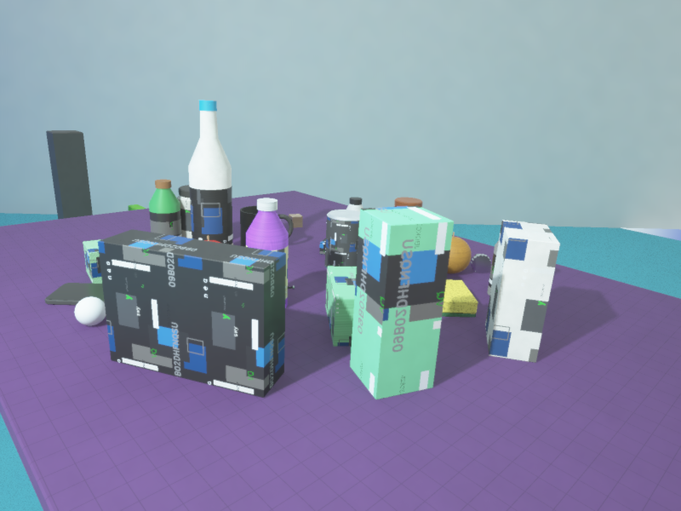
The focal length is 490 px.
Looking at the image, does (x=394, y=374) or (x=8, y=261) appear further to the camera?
(x=8, y=261)

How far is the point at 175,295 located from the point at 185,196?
0.490m

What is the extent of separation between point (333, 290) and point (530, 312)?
0.260 meters

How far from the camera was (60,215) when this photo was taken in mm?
1882

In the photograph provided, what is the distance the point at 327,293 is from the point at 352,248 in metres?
0.175

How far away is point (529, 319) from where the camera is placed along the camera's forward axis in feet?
2.073

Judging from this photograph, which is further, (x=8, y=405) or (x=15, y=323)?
(x=15, y=323)

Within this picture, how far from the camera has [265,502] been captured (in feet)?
1.339

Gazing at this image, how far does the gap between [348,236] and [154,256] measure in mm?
427

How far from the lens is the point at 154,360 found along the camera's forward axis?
578 millimetres

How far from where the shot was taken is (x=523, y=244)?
60.5 centimetres

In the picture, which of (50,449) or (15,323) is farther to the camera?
(15,323)

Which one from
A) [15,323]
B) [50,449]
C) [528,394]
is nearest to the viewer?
[50,449]

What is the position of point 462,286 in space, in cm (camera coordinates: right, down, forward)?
(20.5, 5.2, 82.0)

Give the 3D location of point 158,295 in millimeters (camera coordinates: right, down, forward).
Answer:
(-204, 44, 547)

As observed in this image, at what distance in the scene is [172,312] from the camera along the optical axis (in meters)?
0.548

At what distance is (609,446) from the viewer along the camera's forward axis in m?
0.496

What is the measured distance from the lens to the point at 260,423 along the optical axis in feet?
1.650

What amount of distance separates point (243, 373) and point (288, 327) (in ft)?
0.564

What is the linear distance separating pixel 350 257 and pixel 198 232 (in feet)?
0.931

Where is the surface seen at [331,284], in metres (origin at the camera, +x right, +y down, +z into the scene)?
(-0.013, 0.041, 0.695)

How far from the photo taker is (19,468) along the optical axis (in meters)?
1.429

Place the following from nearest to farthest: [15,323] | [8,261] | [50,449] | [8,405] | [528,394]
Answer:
1. [50,449]
2. [8,405]
3. [528,394]
4. [15,323]
5. [8,261]
